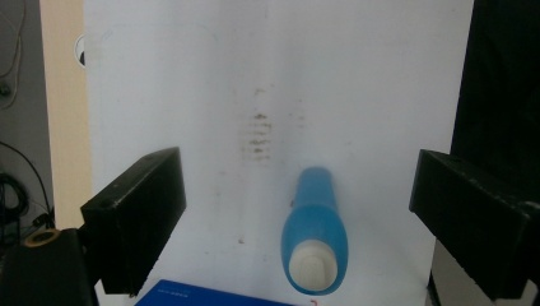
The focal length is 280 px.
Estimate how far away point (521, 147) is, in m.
0.411
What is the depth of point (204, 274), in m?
0.414
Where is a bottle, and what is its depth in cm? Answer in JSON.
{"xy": [315, 230], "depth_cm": 19.8}
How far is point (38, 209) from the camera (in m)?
1.290
